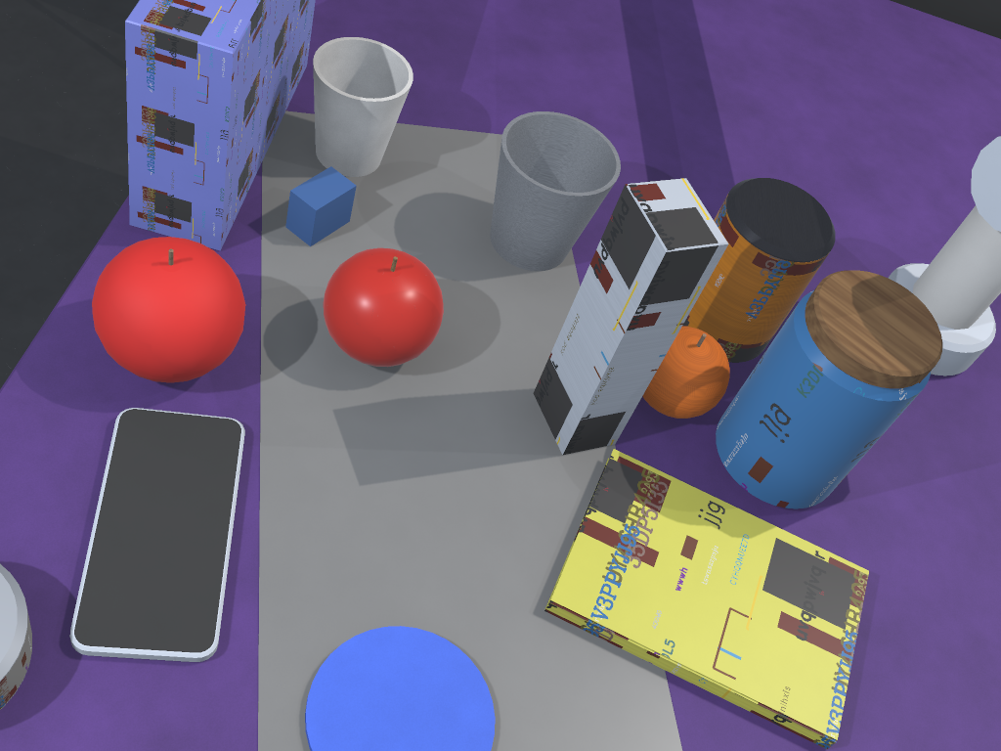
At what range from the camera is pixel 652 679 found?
23.76 inches

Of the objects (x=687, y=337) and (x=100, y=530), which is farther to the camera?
(x=687, y=337)

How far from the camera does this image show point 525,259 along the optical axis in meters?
0.763

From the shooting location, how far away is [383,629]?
1.900 feet

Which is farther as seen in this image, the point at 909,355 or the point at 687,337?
the point at 687,337

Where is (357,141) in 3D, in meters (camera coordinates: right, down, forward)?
(-0.098, -0.160, 0.756)

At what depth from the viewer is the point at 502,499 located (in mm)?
651

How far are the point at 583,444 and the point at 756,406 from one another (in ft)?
0.348

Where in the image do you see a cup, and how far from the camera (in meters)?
(539, 210), 0.719 meters

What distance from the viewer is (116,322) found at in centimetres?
59.4

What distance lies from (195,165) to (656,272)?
292 millimetres

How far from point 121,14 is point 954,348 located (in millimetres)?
1807

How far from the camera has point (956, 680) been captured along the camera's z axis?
0.651 meters

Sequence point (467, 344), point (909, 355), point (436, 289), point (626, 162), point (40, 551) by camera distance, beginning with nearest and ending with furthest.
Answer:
1. point (40, 551)
2. point (909, 355)
3. point (436, 289)
4. point (467, 344)
5. point (626, 162)

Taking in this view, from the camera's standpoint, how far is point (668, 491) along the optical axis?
669mm

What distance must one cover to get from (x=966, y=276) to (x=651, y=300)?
0.303 meters

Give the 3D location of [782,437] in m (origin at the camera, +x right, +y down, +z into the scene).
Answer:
(0.165, 0.036, 0.650)

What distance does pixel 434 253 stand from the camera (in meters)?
0.761
